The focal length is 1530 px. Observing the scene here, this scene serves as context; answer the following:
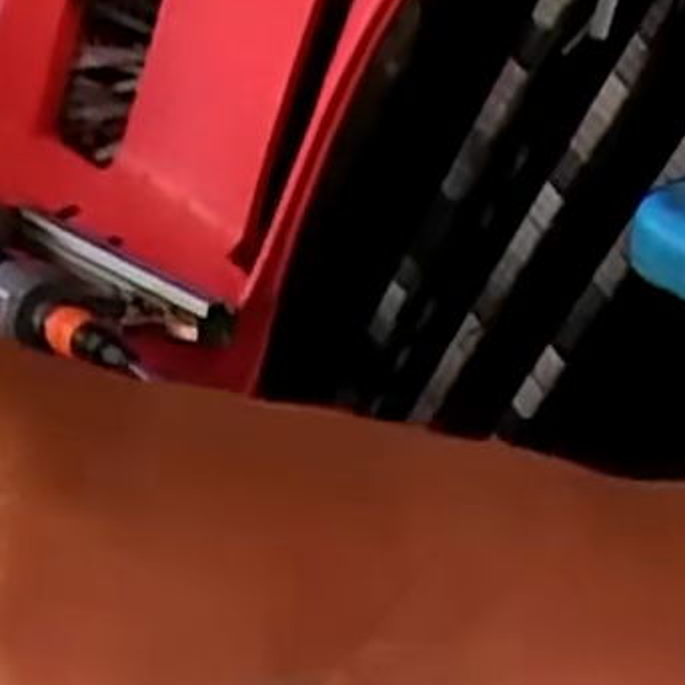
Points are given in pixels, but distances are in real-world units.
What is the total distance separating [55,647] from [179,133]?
1.036 m

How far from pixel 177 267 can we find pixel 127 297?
18.7cm

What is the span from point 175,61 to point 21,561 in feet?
3.258

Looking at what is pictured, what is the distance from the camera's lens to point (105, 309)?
34.36 inches

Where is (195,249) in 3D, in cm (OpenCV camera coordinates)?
(-10.3, -6.5, 106.4)

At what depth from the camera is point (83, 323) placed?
830mm

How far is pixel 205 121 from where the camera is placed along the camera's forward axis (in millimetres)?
1185

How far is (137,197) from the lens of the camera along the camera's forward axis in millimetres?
1132

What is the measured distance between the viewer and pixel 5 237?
990mm

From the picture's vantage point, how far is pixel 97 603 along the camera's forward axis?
0.614ft

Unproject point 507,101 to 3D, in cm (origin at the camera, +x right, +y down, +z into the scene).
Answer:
(10.0, -14.6, 94.0)

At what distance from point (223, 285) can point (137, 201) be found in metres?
0.129

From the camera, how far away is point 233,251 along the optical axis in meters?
1.023

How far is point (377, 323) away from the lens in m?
1.090

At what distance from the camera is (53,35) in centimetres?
112.6

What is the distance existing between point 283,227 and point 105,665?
2.436 feet

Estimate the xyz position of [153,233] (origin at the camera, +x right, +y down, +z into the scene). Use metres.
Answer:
(-0.137, -0.079, 1.104)
